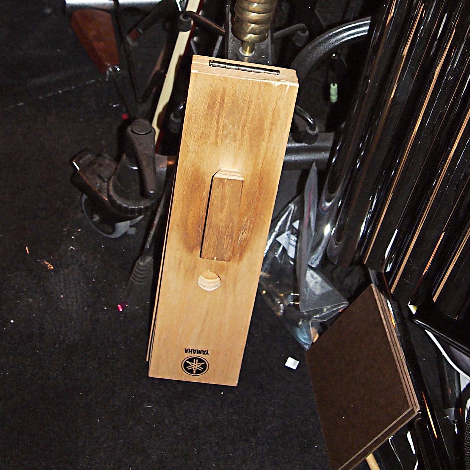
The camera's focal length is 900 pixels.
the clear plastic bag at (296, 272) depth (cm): 123.4
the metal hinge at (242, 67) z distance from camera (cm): 94.2
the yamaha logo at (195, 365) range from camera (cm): 116.2
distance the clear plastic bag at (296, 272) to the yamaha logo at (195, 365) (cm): 19.3
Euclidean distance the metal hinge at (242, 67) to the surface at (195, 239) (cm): 21.2
